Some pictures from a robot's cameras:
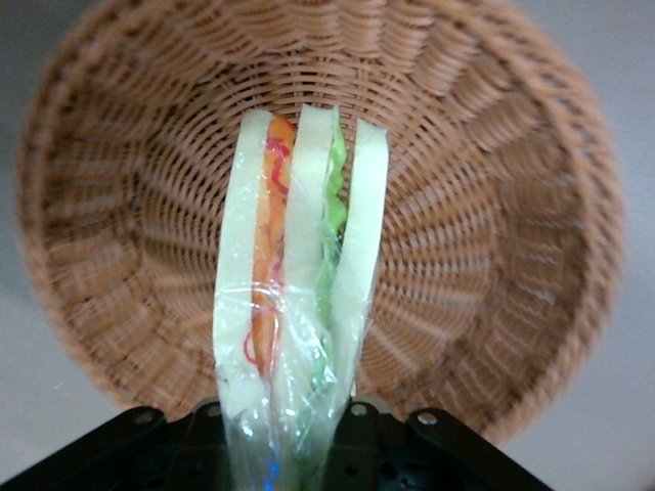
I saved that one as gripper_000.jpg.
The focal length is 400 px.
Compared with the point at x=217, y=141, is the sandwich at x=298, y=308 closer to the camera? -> yep
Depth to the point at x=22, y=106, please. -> 22.6 centimetres
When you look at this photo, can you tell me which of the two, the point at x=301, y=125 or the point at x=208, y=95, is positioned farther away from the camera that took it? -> the point at x=208, y=95
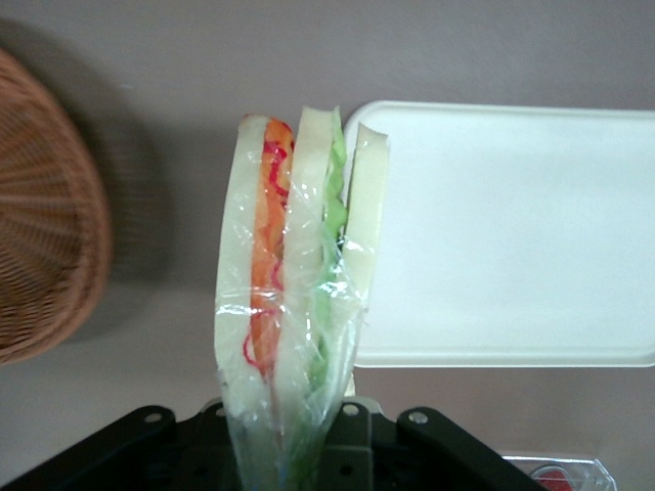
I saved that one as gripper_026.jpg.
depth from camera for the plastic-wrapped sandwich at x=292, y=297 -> 10.8 centimetres
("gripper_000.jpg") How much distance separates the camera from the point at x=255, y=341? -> 10.8 centimetres
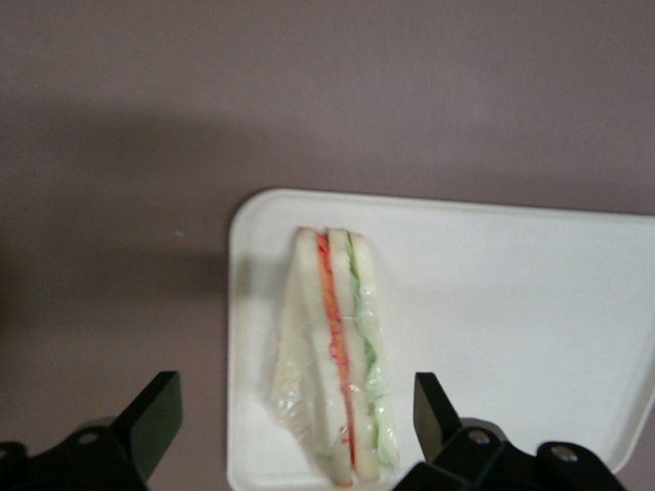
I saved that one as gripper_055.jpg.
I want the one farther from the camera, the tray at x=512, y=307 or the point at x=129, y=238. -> the tray at x=512, y=307
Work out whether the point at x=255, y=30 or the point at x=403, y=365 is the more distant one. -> the point at x=403, y=365
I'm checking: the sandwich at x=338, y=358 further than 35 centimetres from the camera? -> nope
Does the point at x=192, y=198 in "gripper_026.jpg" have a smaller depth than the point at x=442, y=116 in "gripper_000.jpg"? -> nope
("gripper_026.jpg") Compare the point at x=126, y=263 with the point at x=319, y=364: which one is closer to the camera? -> the point at x=319, y=364
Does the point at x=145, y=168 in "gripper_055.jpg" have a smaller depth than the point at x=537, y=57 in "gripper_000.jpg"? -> nope
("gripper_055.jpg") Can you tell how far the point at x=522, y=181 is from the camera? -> 28.6 centimetres
